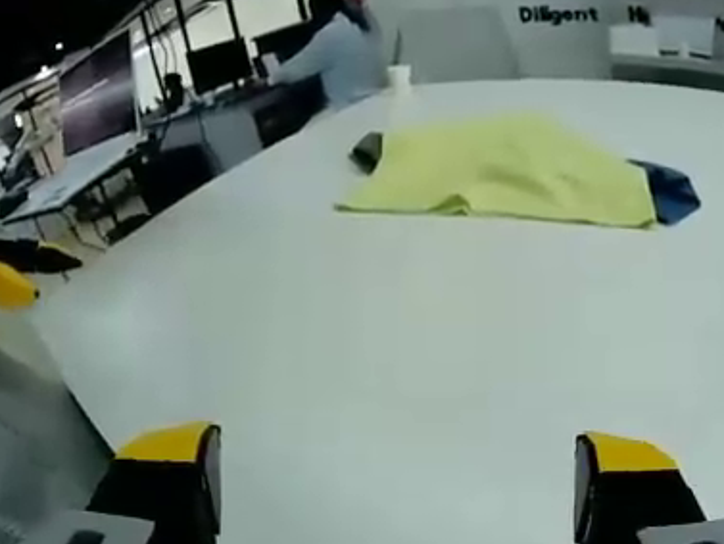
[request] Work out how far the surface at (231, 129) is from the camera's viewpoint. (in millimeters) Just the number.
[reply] 2307
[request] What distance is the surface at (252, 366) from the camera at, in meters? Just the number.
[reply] 0.297
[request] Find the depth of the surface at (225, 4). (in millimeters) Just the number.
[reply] 3814
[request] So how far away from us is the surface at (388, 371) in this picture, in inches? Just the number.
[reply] 10.4
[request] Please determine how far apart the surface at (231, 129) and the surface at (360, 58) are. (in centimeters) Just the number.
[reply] 89.4
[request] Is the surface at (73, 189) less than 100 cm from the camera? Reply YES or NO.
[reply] YES
